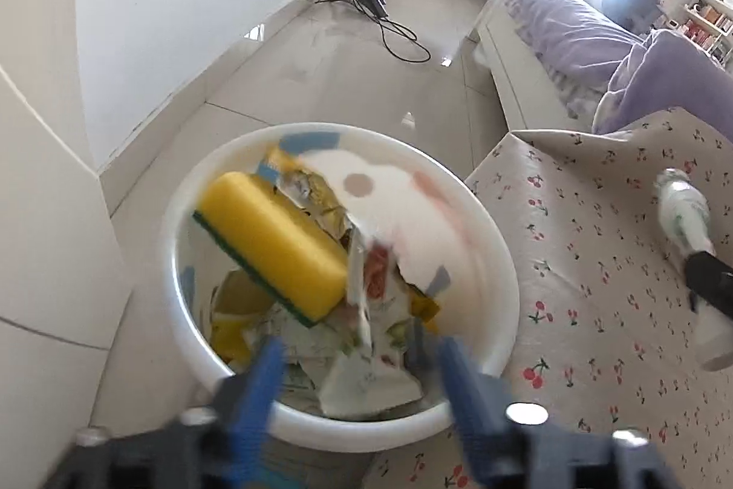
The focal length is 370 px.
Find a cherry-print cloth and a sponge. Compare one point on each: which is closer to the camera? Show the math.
Cherry-print cloth: at (603, 350), depth ≈ 19.5 cm
Sponge: at (256, 224), depth ≈ 17.3 cm
Depths: 17.3 < 19.5
Closer: sponge
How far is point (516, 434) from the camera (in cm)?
6.7
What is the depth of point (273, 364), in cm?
9.8
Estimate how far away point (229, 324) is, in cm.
21.1
